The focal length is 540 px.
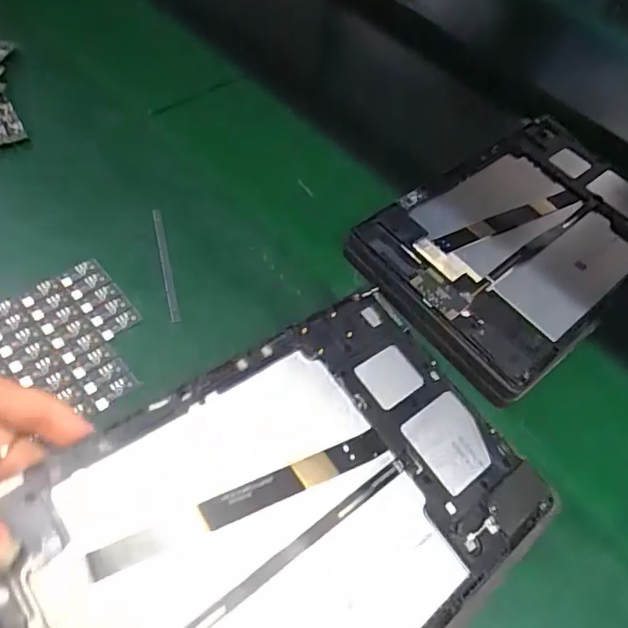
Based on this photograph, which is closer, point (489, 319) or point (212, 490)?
point (212, 490)

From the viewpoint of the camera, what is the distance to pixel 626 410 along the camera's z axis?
1.177ft

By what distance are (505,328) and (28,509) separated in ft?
0.909

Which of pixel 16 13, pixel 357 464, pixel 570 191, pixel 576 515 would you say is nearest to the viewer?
pixel 357 464

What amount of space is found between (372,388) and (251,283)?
0.114 m

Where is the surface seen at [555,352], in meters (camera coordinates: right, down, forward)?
(0.152, 0.024, 0.347)

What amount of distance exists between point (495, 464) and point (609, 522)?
86 millimetres

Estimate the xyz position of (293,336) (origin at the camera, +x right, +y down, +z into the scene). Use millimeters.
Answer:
(-11, 12, 291)

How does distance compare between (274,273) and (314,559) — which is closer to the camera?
(314,559)

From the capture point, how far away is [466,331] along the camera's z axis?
1.123ft

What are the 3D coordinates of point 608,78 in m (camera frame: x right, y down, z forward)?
(0.504, -0.403, 0.924)

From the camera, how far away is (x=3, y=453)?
24.6 cm

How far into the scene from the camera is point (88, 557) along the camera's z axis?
8.37 inches

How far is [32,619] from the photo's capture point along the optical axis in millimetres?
196

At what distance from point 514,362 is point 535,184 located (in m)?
0.171

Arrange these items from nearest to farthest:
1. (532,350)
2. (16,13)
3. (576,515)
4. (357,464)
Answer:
(357,464) → (576,515) → (532,350) → (16,13)

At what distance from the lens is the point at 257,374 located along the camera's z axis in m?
0.270

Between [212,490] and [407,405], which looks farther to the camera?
[407,405]

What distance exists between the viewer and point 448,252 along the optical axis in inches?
14.78

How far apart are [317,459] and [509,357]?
14.8 cm

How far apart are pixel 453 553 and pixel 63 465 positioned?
0.178m

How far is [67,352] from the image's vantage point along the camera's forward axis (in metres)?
0.313

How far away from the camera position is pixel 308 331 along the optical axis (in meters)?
0.294
